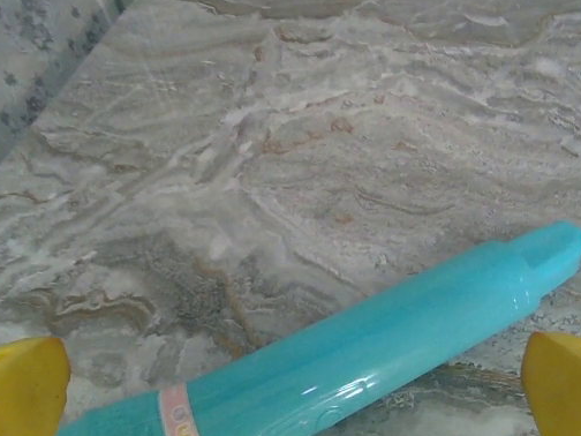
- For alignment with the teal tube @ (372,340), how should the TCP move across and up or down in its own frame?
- 1.1 in right, 1.6 in down
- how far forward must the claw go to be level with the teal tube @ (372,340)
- 1.9 in
